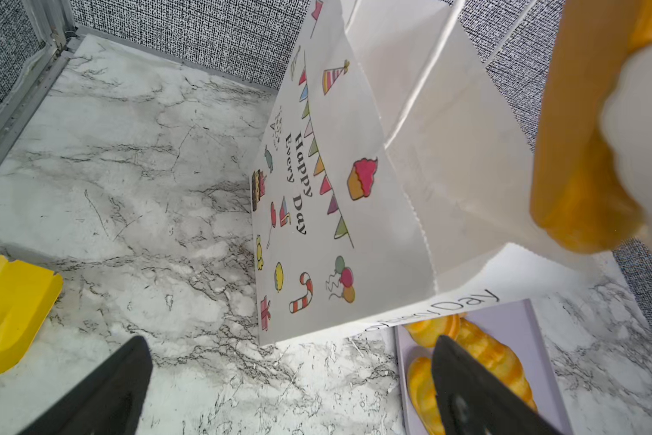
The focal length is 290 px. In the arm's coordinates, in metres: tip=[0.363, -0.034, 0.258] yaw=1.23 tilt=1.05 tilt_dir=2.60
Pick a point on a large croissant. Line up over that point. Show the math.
Large croissant: at (495, 355)
Going straight down, the gripper lands at: (205, 370)
Offset right in the picture ≈ 0.360 m
Offset up in the picture ≈ 0.014 m
Picture right, in the arm's axes = (cos(yaw), sin(yaw)) = (cos(1.23), sin(1.23)) = (0.334, 0.942)
Picture up, in the arm's axes = (-sin(yaw), cos(yaw)) = (-0.942, 0.334)
Move = offset right × picture right + offset up × picture up = 0.360 × (0.334, 0.942) + 0.014 × (-0.942, 0.334) = (0.107, 0.344) m
Goal = tip + move = (0.363, -0.034) + (0.107, 0.344) = (0.470, 0.310) m
Length of the move = √(0.107² + 0.344²) = 0.360 m
Lined up to begin with (within 0.02 m)? 0.360 ≥ 0.02, so no
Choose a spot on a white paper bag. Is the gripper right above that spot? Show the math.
White paper bag: at (395, 235)
Going straight down, the gripper lands at: (205, 370)
Offset right in the picture ≈ 0.049 m
Offset up in the picture ≈ 0.044 m
Picture right, in the arm's axes = (cos(yaw), sin(yaw)) = (cos(1.23), sin(1.23)) = (0.334, 0.942)
Picture up, in the arm's axes = (-sin(yaw), cos(yaw)) = (-0.942, 0.334)
Move = offset right × picture right + offset up × picture up = 0.049 × (0.334, 0.942) + 0.044 × (-0.942, 0.334) = (-0.025, 0.061) m
Goal = tip + move = (0.363, -0.034) + (-0.025, 0.061) = (0.338, 0.027) m
Length of the move = √((-0.025)² + 0.061²) = 0.066 m
Lined up (within 0.02 m)? 0.066 ≥ 0.02, so no
